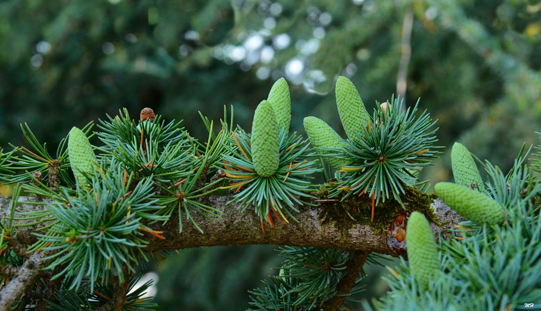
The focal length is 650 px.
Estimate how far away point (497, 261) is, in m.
0.401
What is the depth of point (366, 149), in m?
0.491
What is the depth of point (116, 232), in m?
0.447
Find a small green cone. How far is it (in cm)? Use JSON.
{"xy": [421, 249], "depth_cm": 40.7}
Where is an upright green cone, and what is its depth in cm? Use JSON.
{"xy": [265, 140], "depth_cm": 47.6}
